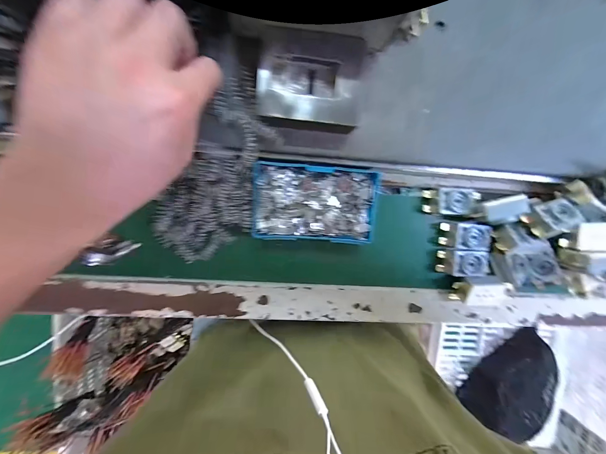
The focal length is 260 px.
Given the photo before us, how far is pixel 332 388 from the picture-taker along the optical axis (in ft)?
0.773

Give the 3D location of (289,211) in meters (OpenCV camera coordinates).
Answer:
(-0.013, -0.015, 0.252)

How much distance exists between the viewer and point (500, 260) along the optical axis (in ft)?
0.889

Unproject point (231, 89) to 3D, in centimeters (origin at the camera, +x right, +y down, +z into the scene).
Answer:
(-5.9, -11.3, 21.4)

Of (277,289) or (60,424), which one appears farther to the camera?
(60,424)

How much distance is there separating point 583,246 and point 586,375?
2.464 feet

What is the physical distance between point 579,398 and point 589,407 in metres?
0.023

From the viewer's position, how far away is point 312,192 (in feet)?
0.831

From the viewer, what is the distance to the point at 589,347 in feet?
2.267

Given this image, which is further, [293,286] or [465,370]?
[465,370]

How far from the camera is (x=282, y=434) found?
0.680 ft

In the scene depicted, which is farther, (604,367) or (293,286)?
(604,367)

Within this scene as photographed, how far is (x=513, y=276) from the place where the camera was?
0.271 m

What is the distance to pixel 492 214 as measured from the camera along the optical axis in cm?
25.1

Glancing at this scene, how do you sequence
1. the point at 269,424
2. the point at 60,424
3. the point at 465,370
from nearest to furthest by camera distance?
the point at 269,424 → the point at 465,370 → the point at 60,424

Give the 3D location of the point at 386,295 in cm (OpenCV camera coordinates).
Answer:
(9.0, 7.4, 28.4)

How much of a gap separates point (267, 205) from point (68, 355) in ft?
2.351

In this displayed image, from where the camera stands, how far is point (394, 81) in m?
0.229

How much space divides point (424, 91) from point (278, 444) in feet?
1.044

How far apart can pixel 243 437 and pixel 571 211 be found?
348 mm

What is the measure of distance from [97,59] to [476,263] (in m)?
0.338

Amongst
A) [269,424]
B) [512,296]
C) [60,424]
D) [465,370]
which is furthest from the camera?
[60,424]

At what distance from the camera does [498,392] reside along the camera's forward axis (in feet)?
1.584
